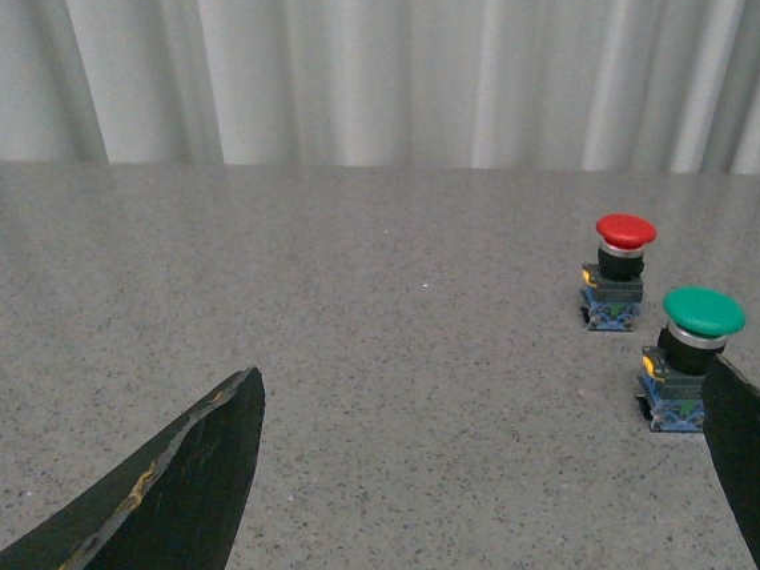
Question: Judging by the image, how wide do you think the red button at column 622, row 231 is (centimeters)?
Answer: 3.7 centimeters

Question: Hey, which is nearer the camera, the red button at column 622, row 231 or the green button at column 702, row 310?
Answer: The green button

